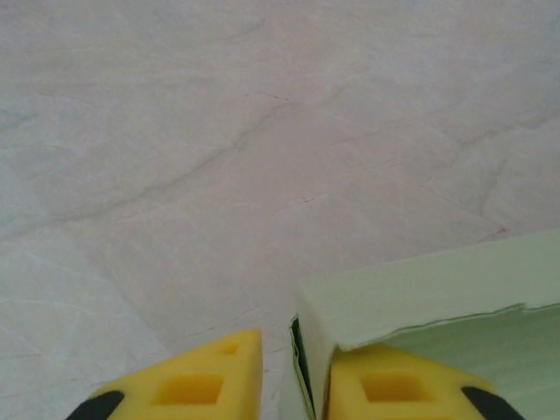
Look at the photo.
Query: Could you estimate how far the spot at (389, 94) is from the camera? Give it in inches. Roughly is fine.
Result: 13 in.
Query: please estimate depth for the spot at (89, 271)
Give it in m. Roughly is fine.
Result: 0.22 m.
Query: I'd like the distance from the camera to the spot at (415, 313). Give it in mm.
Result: 77 mm.
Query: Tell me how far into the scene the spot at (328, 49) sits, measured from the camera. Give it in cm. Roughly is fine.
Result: 37 cm.
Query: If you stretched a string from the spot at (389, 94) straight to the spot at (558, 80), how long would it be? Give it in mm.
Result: 168 mm.
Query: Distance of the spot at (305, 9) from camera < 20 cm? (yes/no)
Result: No.
